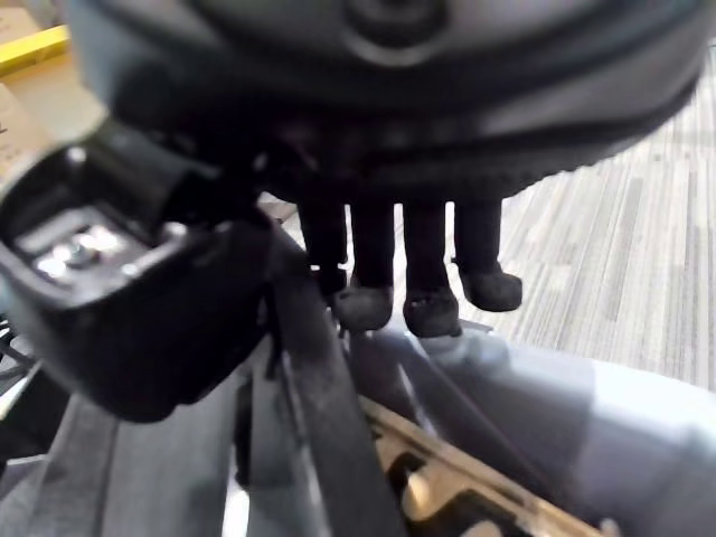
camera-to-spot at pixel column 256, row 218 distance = 6.4 cm.
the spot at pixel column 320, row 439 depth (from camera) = 5.4 cm.
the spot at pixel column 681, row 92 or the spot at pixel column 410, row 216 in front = The spot at pixel column 681, row 92.
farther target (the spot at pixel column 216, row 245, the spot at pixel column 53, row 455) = The spot at pixel column 53, row 455.
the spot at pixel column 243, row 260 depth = 6.2 cm.
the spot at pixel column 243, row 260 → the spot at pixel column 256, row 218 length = 0.8 cm.
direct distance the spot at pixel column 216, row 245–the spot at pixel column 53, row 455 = 11.6 cm.
